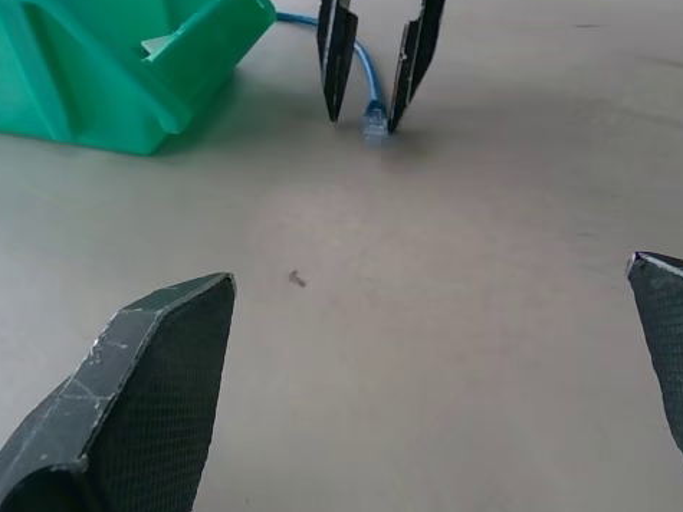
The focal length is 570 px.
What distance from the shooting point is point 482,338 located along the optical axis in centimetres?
17.9

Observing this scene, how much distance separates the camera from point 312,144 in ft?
0.865

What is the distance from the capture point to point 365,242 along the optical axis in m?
0.214

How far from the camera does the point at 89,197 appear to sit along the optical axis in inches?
9.41

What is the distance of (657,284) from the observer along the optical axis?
0.088 meters

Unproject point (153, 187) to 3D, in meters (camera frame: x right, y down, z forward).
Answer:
(-0.078, -0.029, 0.243)

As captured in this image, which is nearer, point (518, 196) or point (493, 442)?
point (493, 442)

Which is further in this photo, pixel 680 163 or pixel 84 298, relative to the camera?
pixel 680 163

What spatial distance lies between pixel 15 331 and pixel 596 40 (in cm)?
34.5

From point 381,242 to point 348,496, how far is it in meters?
0.099

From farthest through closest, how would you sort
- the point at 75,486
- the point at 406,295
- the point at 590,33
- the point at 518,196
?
the point at 590,33 → the point at 518,196 → the point at 406,295 → the point at 75,486

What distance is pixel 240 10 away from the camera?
28.6cm

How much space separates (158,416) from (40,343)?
0.135 metres

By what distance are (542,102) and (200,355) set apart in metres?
0.257

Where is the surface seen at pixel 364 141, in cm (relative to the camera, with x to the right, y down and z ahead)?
(1.1, -5.3, 26.5)

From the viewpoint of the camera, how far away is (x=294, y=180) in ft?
0.798

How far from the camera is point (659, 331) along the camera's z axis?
0.088 meters

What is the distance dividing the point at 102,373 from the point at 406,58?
8.77 inches

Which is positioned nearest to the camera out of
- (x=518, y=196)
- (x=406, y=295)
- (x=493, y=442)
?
(x=493, y=442)

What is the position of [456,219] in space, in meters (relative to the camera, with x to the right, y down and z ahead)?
(0.046, -0.015, 0.223)

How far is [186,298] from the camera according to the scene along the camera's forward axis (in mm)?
82

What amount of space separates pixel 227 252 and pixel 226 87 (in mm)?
132
